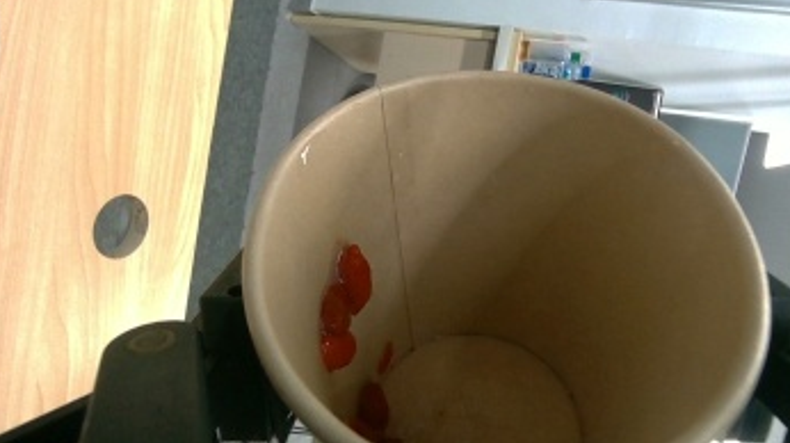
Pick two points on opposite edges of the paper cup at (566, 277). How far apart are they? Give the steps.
Physical size ~ 7.2 cm
Endpoints: (245, 274), (763, 279)
Apparent size = sqrt((763 - 245)**2 + (279 - 274)**2) = 518 px
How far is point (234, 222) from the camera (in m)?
1.478
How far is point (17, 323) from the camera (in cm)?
31.1
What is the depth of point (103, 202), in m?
0.355
